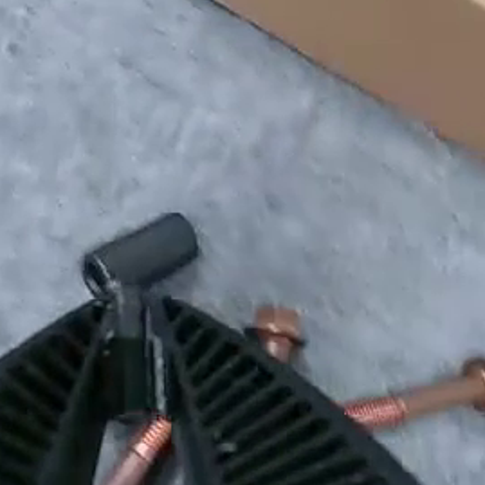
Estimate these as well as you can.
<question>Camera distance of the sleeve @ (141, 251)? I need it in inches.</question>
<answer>9.8 inches.</answer>
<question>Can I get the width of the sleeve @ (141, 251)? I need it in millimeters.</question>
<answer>17 millimeters.</answer>
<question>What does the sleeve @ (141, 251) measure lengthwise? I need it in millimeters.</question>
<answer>38 millimeters.</answer>
